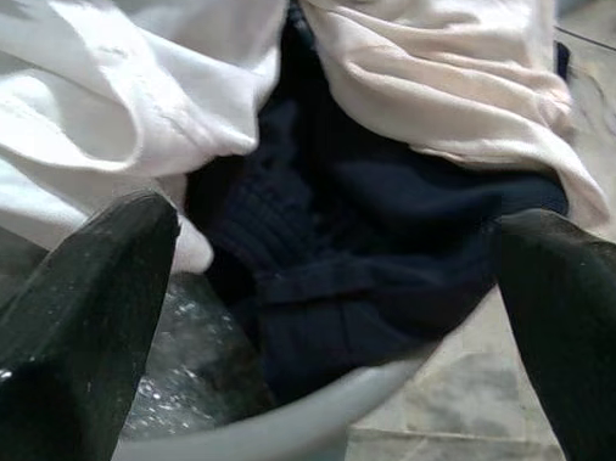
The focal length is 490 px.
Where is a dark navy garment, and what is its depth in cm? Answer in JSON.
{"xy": [348, 236], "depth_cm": 23.5}
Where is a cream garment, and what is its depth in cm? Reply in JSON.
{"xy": [96, 60], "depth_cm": 17.1}
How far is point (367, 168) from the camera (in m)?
0.221
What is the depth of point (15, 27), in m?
0.168
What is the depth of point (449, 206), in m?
0.191
